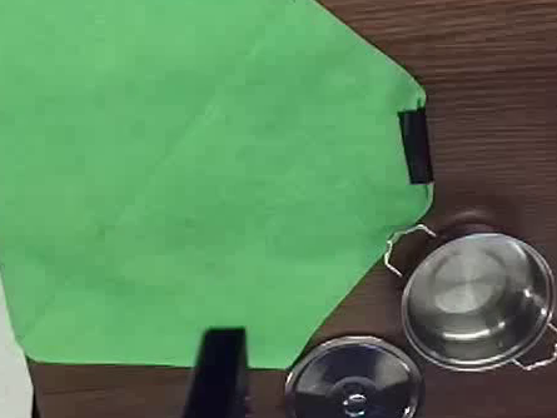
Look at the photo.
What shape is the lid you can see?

Round

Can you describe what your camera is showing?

A green cloth lies on a dark wooden surface with a piece of black tape at its edge, next to a small metal pot with wire handles and a round lid.

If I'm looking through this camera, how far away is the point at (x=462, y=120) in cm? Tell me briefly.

It's 54.0 cm away.

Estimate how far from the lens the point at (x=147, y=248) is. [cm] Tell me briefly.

Somewhere near 56.6 cm.

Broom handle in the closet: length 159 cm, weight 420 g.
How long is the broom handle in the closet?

159 cm

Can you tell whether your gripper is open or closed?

Can't tell from this view

